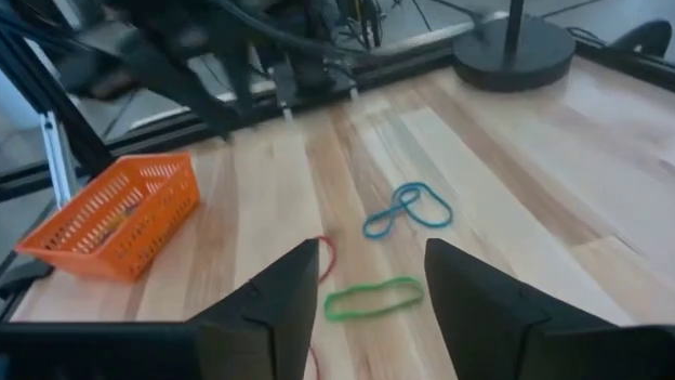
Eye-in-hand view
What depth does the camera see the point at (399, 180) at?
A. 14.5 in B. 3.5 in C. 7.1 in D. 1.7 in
A
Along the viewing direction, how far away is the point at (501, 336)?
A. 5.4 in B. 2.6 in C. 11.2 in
B
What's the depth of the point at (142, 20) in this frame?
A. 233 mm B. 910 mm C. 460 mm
A
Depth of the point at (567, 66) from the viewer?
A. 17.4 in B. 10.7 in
A
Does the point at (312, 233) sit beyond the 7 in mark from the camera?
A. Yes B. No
A
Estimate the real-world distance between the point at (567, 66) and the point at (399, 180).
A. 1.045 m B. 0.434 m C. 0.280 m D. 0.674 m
C
